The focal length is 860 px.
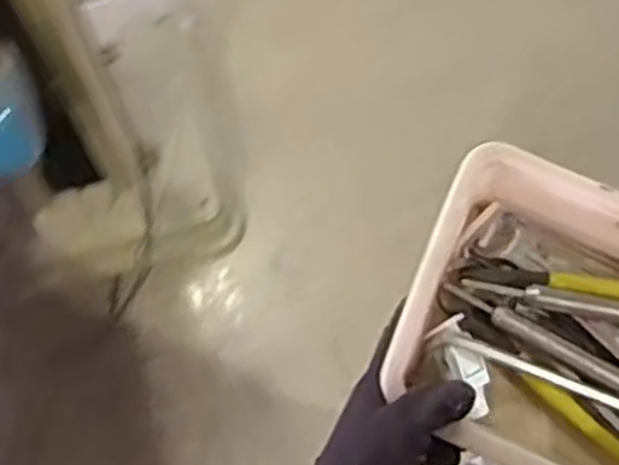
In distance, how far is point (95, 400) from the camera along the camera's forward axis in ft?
4.888

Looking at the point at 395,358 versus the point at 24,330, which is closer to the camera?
the point at 395,358

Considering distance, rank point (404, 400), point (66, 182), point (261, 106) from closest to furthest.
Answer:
point (404, 400)
point (66, 182)
point (261, 106)

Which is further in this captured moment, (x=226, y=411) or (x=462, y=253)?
(x=226, y=411)

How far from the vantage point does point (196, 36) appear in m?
1.704

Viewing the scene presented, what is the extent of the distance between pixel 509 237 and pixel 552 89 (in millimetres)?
1870

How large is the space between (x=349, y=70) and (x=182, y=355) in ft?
3.623

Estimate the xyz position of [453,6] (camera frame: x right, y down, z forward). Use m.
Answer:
(0.398, -0.624, 2.301)

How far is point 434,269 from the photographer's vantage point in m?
0.523

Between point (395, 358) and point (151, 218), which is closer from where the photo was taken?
point (395, 358)

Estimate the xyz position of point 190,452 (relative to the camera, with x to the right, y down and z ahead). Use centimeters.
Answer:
(-19.6, 36.0, 149.8)

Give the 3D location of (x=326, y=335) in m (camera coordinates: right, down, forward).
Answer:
(0.034, 0.189, 1.644)

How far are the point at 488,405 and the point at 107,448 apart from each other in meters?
1.049

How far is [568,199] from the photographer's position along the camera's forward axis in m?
0.547

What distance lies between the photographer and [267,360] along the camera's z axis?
1.582 meters

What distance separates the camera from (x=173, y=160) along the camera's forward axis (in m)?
1.588

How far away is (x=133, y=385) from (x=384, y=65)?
4.000ft

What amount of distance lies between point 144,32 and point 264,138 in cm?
83.6

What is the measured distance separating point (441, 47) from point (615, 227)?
1.828 metres

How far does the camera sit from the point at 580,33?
90.81 inches

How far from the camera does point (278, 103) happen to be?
94.08 inches

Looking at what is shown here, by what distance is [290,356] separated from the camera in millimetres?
1596

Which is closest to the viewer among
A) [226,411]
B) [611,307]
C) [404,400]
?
[404,400]
